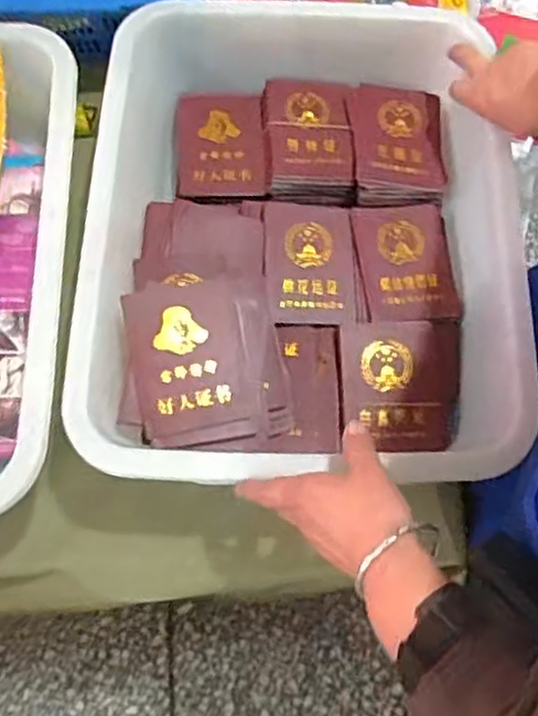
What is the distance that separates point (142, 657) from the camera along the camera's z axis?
116.2 cm

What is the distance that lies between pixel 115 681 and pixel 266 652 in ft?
0.762

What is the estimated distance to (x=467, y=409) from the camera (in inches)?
24.89

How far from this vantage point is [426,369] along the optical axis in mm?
654

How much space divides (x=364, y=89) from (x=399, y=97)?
38mm

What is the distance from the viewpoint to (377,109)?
733 millimetres

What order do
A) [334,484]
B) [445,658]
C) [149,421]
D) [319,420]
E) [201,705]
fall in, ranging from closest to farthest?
[445,658] < [334,484] < [149,421] < [319,420] < [201,705]

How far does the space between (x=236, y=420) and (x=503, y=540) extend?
0.242 metres

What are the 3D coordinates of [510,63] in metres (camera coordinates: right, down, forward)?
(0.205, -0.250, 0.598)

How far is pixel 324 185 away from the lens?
71.7cm

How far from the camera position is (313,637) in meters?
1.161

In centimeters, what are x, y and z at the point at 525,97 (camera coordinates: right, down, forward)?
(21.1, -21.4, 58.2)

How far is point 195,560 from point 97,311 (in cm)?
23.5

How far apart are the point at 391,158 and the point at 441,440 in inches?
11.15

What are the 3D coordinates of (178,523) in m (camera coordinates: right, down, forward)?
(-0.080, 0.146, 0.661)

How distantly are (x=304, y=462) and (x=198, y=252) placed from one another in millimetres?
242

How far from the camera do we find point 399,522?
1.407 ft

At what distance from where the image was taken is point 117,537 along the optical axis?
0.662m

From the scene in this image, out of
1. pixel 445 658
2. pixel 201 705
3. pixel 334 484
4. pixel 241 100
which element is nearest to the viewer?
pixel 445 658

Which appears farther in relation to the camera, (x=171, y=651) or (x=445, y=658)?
(x=171, y=651)

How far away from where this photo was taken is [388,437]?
0.638 metres

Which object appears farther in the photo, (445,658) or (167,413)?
(167,413)

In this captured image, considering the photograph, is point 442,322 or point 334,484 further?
point 442,322
